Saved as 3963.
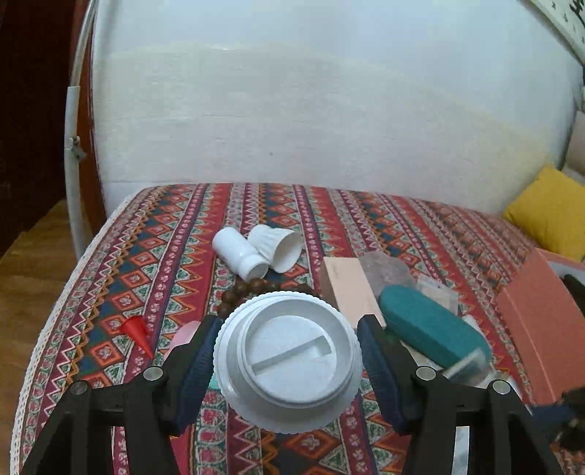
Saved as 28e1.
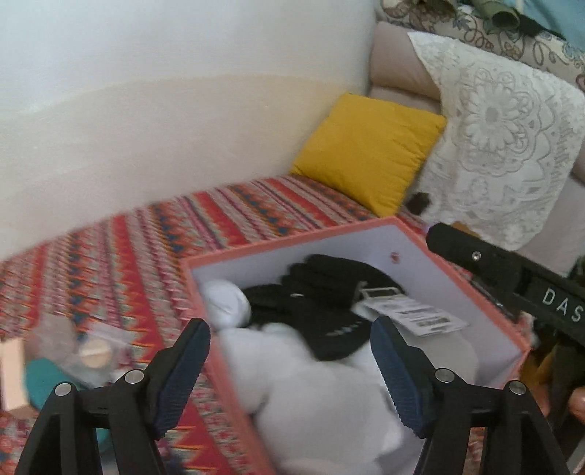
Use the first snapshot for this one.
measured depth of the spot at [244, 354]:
8.3 centimeters
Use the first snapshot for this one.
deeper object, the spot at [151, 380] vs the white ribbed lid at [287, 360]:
the white ribbed lid at [287, 360]
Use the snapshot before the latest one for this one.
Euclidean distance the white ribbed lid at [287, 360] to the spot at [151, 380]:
5.8 centimeters
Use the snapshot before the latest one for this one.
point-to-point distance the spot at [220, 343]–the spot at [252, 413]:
3.5 centimeters
